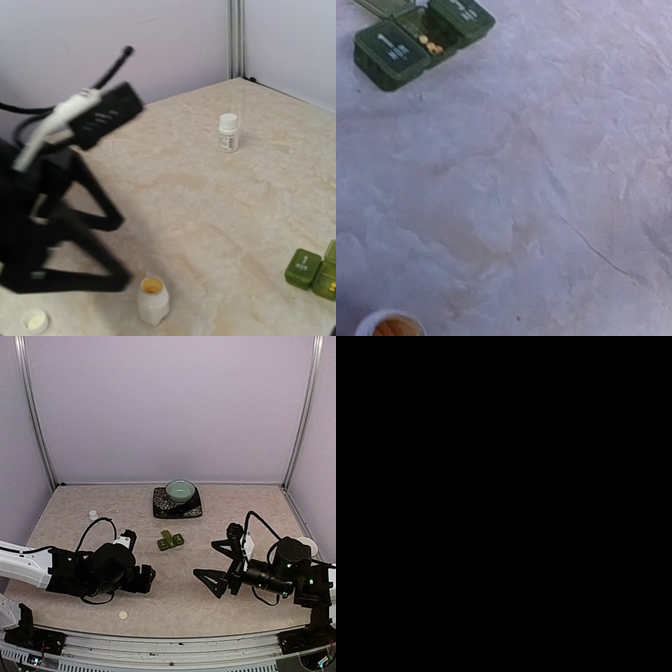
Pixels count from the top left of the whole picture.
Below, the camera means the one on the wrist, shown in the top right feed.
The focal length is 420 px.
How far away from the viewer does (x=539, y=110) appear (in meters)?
0.276

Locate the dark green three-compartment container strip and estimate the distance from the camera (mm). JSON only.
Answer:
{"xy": [422, 28], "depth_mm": 261}

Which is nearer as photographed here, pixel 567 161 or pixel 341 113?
pixel 341 113

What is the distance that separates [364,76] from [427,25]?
0.181 feet

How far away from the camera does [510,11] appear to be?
312 millimetres

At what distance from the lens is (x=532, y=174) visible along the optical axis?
0.825 ft

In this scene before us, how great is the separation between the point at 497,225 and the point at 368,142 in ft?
0.274

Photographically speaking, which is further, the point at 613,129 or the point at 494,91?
the point at 613,129

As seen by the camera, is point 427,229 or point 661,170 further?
point 661,170

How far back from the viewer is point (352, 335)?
175 mm

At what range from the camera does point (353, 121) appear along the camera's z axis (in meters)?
0.223

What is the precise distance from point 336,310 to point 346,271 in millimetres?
19

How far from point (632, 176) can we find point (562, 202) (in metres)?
0.063

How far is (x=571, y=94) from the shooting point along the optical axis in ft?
0.964

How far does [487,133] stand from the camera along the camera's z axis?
253 mm

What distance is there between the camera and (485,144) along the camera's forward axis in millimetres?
248

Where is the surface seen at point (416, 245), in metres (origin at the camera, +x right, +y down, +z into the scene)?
(-0.044, 0.039, 0.206)

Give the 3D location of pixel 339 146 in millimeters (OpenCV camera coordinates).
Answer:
(-88, -12, 214)
